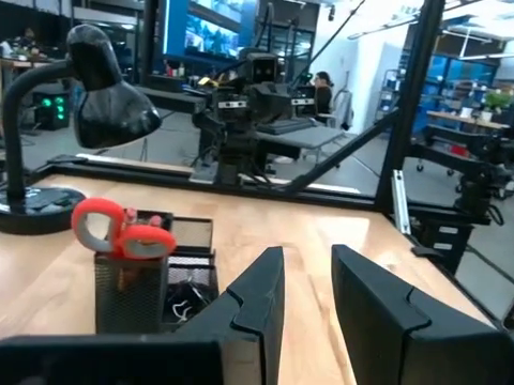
From the tips of the fingers, how far forward along the approach axis is the red-handled scissors seen at x=137, y=242? Use a full sentence.
The approach depth from the fingertips to the red-handled scissors seen at x=137, y=242 is about 0.128 metres.
L/R offset to the red-handled scissors seen at x=137, y=242 from the tips? Use a full sentence.
Relative to the jaws, the side-to-side position of the red-handled scissors seen at x=137, y=242 is 0.109 metres left.
